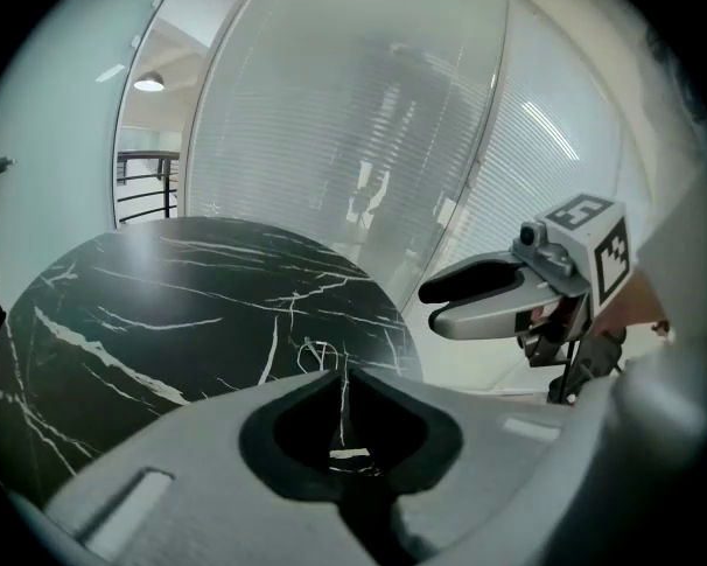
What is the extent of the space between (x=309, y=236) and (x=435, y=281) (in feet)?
1.861

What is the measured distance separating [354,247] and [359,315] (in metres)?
0.397

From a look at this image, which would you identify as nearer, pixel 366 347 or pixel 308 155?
pixel 366 347

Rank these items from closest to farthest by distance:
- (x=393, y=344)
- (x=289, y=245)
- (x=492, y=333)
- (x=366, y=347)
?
(x=492, y=333)
(x=366, y=347)
(x=393, y=344)
(x=289, y=245)

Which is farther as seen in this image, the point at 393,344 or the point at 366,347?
the point at 393,344

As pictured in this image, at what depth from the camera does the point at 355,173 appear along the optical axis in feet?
1.793

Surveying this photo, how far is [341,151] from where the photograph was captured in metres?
0.513

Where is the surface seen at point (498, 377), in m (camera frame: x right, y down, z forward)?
(1.062, 0.678, 0.979)

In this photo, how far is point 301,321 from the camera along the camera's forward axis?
0.257 meters

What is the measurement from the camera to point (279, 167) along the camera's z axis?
1.755ft

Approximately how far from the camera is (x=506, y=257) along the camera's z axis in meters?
0.151

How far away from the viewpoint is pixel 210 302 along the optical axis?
0.706 ft

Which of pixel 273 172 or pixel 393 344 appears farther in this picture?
pixel 273 172

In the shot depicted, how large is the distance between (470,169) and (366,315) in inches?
25.44

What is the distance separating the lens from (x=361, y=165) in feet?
1.748

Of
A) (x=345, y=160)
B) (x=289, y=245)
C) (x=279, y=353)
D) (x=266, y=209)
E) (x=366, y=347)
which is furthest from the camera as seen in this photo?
(x=266, y=209)

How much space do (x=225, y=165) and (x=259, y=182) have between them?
0.174 metres

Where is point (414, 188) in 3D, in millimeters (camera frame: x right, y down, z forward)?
(216, -332, 561)

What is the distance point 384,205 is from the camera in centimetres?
59.4

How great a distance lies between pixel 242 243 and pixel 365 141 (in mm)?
502

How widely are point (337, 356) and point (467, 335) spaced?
165 mm

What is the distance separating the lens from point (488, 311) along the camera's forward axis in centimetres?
10.7

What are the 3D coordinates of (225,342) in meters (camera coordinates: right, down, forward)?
(-0.154, 0.072, 0.177)
